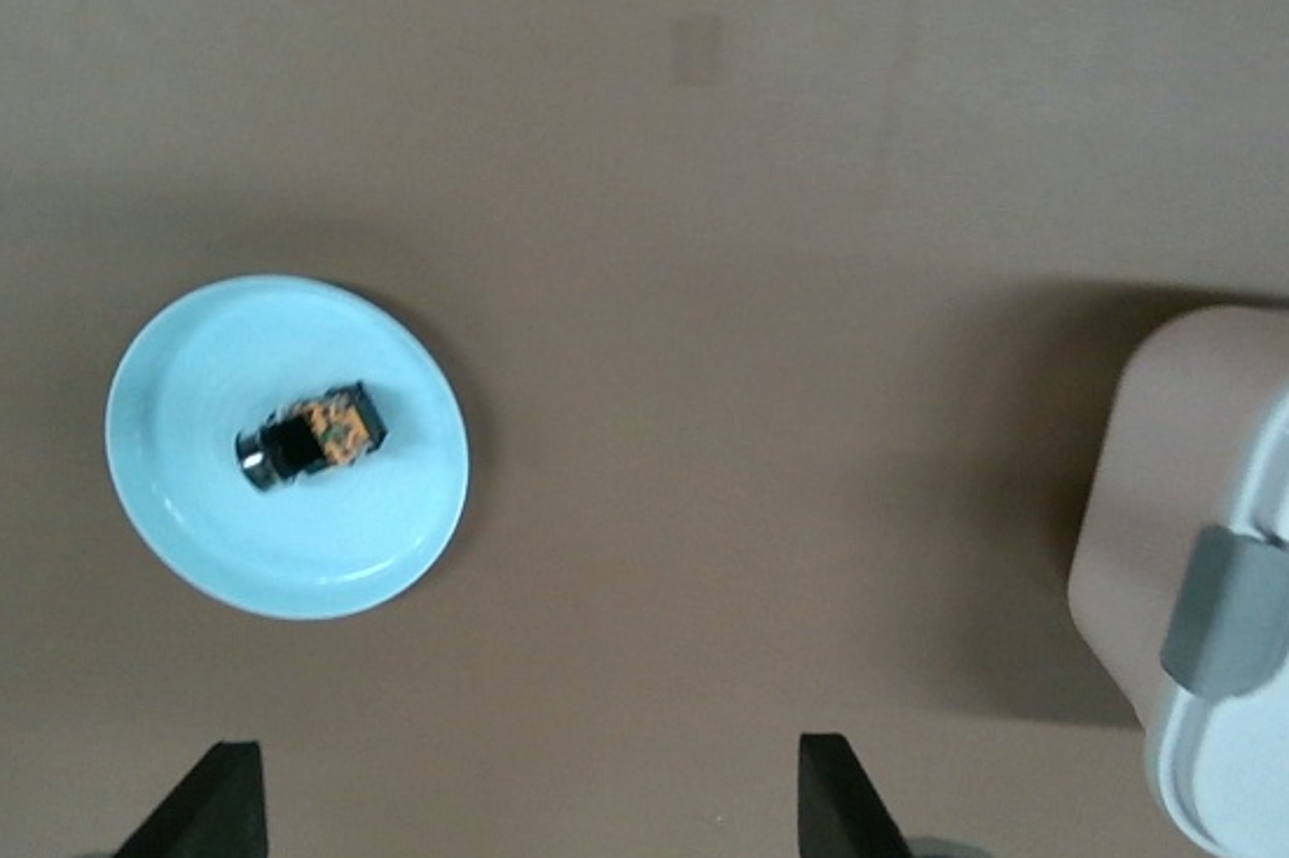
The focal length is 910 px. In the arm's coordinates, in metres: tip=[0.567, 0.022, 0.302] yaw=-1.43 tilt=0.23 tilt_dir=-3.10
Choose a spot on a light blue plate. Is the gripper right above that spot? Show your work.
Light blue plate: at (335, 543)
Where the gripper would land: (586, 341)
Error right in the picture ≈ -0.141 m
Error up in the picture ≈ -0.109 m
Picture right, in the arm's axes = (cos(yaw), sin(yaw)) = (cos(-1.43), sin(-1.43)) = (0.140, -0.990)
Picture up, in the arm's axes = (-sin(yaw), cos(yaw)) = (0.990, 0.140)
Move = error right · picture right + error up · picture up = -0.141 · (0.140, -0.990) + (-0.109) · (0.990, 0.140) = (-0.128, 0.124) m
Target = tip + move = (0.567, 0.022) + (-0.128, 0.124) = (0.439, 0.146) m
Distance to move = √((-0.128)² + 0.124²) = 0.178 m
Lined up (within 0.02 m)? 0.178 ≥ 0.02, so no
